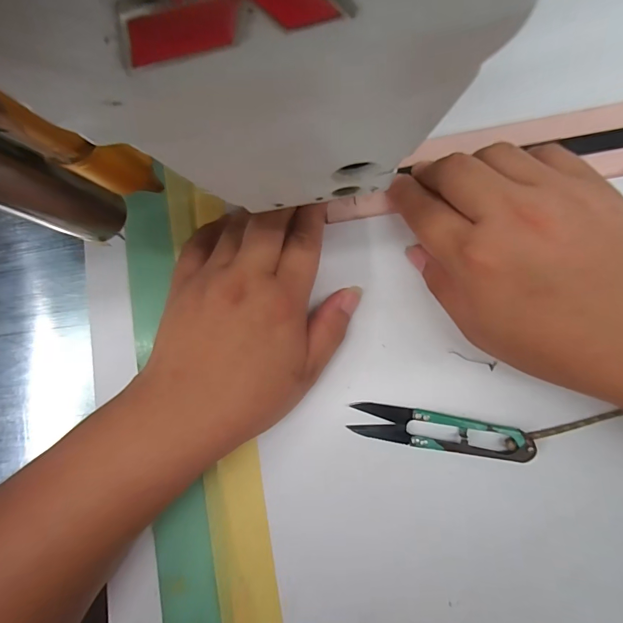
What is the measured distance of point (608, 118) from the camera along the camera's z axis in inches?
9.04

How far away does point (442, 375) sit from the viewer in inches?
9.58

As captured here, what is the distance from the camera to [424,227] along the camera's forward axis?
207 mm

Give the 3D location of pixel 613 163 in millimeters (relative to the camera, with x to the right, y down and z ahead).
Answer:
(176, -86, 229)

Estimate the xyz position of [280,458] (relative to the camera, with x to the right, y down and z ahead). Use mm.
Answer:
(-20, 96, 255)

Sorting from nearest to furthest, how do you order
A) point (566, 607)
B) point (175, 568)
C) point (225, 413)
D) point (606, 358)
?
point (606, 358) < point (225, 413) < point (566, 607) < point (175, 568)

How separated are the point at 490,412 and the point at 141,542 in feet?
0.80

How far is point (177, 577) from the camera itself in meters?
0.26

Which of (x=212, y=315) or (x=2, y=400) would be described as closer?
(x=212, y=315)

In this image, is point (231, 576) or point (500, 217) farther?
point (231, 576)

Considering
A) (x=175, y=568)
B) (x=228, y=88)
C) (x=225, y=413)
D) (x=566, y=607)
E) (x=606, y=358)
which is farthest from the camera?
(x=175, y=568)

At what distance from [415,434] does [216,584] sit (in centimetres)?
16.4

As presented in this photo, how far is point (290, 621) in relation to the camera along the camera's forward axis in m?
0.25

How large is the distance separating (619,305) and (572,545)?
16.0 centimetres

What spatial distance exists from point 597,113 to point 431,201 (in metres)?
0.12

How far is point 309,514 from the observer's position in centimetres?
25.5

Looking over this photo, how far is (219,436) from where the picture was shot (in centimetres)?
20.6

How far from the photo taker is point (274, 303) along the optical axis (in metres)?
0.21

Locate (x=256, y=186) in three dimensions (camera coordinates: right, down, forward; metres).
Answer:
(-0.023, -0.052, 0.162)

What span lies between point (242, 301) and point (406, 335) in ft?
0.35

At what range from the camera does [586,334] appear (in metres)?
0.17

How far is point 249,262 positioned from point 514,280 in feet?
0.42

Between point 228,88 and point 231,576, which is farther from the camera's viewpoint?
point 231,576
